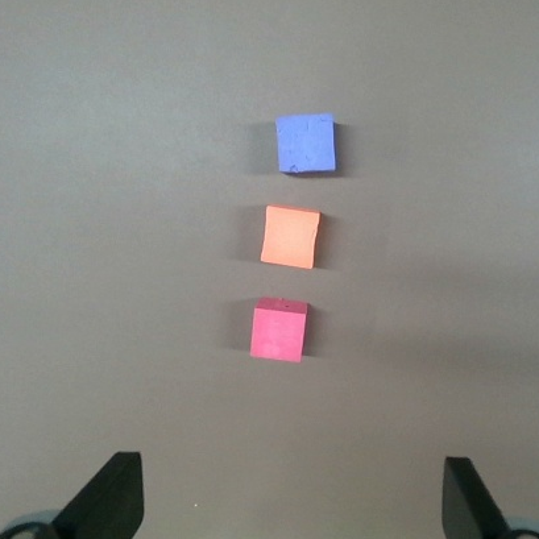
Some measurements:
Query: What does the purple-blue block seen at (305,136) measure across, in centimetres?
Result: 6.0 cm
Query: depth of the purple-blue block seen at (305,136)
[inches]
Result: 21.7 in
